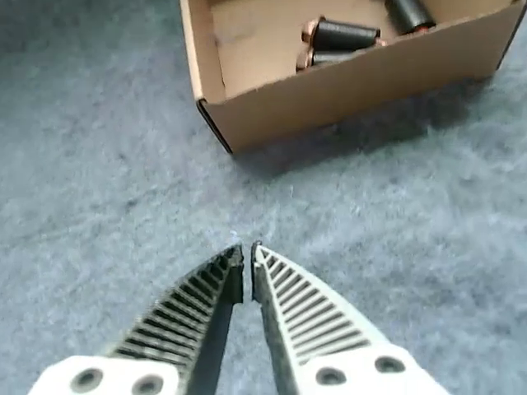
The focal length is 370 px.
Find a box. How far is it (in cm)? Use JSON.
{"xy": [346, 86], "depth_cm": 18.1}
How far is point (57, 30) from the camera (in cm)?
31.8
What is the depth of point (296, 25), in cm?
24.4
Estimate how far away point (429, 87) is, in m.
0.194
